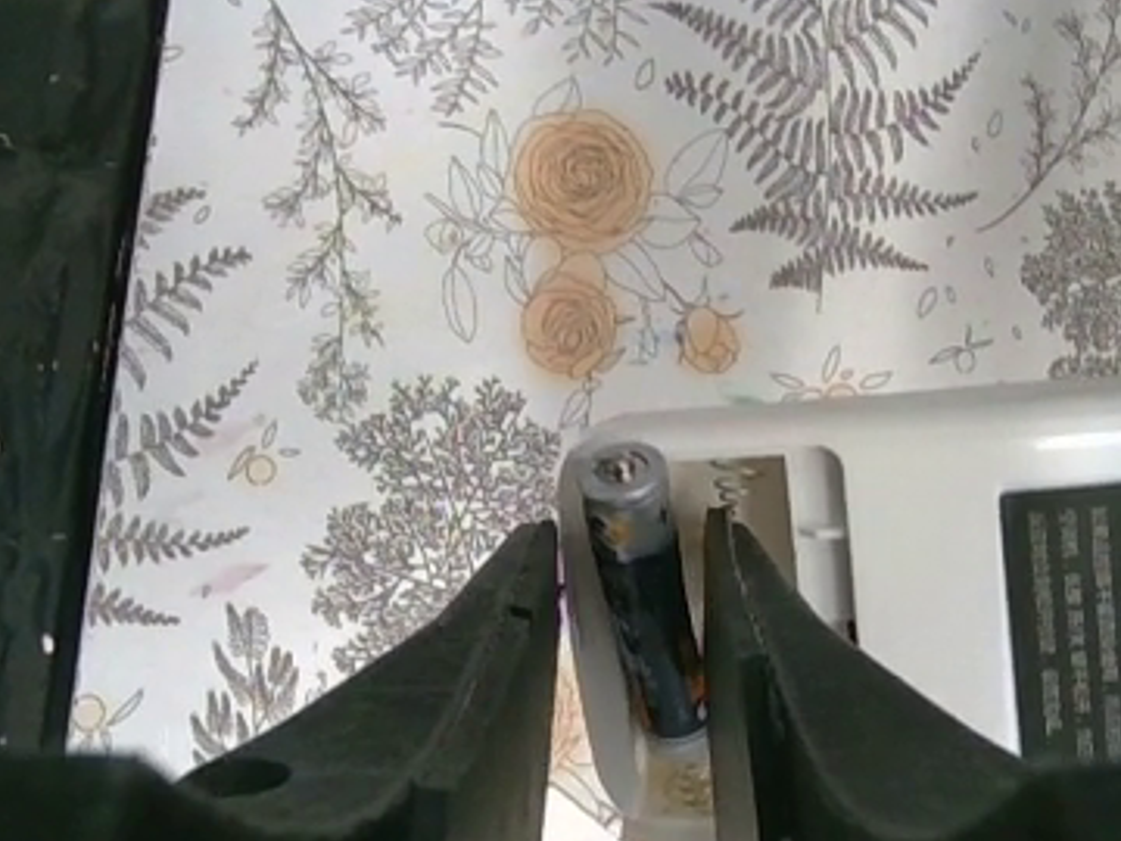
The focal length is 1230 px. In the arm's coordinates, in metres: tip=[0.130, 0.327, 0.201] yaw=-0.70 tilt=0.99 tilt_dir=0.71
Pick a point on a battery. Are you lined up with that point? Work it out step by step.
Battery: pixel (624, 478)
Where the gripper would land, going straight down: (631, 547)
Error right in the image ~ -0.004 m
Error up in the image ~ 0.009 m
Image right, in the arm's axes = (cos(yaw), sin(yaw)) = (cos(-0.70), sin(-0.70)) = (0.765, -0.644)
Image up, in the arm's axes = (-sin(yaw), cos(yaw)) = (0.644, 0.765)
Move = error right * image right + error up * image up = -0.004 * (0.765, -0.644) + 0.009 * (0.644, 0.765) = (0.003, 0.009) m
Target = tip + move = (0.130, 0.327) + (0.003, 0.009) = (0.133, 0.336) m
Distance to move = sqrt(0.003**2 + 0.009**2) = 0.009 m
Lined up (within 0.02 m)? 0.009 < 0.02, so yes
